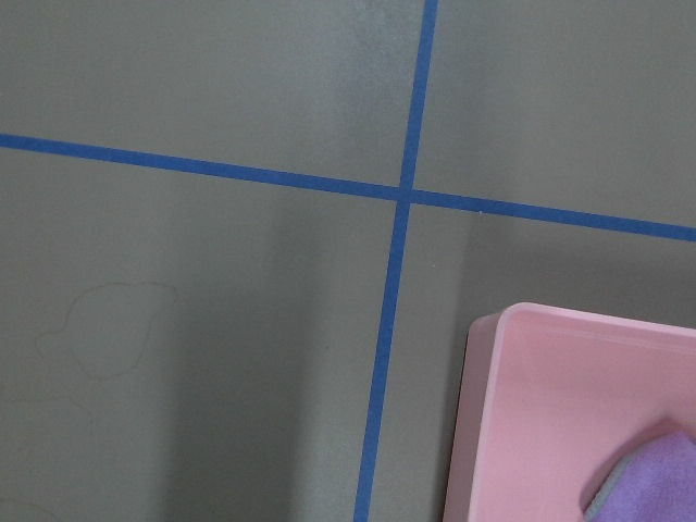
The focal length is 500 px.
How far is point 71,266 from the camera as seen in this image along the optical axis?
0.37m

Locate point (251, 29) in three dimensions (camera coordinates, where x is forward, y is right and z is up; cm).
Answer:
(38.3, -7.4, 17.5)

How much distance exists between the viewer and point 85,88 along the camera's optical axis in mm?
381

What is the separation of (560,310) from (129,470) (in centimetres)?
30.8

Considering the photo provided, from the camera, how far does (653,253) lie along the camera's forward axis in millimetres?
364

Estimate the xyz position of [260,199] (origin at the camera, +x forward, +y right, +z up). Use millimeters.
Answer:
(371, -66, 44)

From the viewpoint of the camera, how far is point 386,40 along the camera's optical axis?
1.249 feet

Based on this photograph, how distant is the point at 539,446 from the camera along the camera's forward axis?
353 mm

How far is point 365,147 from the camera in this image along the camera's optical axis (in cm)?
37.4

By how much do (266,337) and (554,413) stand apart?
0.691 feet

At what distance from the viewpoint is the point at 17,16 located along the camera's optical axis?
1.268 feet

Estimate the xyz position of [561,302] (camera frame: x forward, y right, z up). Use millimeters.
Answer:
(362, 153, -31)

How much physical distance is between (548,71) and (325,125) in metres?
0.17

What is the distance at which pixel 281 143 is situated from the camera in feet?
1.23

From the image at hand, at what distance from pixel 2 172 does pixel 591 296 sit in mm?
444

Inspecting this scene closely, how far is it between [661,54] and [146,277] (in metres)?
0.42

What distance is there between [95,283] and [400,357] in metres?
0.23

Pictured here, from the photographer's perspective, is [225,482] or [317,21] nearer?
[225,482]

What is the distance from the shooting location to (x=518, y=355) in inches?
14.06
